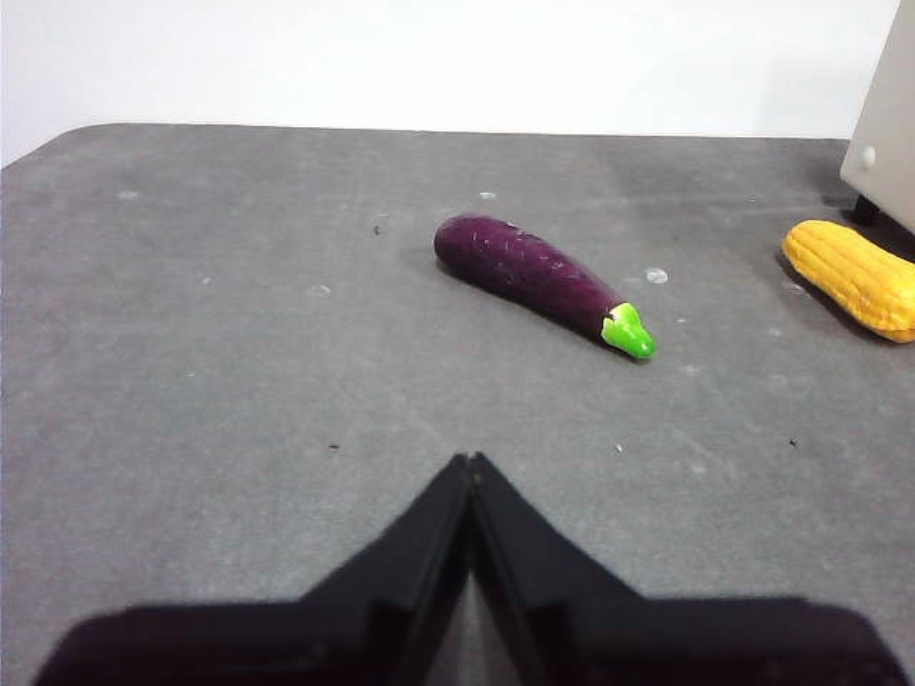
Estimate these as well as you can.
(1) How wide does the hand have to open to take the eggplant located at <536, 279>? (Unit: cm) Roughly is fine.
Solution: 4 cm
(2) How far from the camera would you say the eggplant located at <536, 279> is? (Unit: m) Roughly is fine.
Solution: 0.39 m
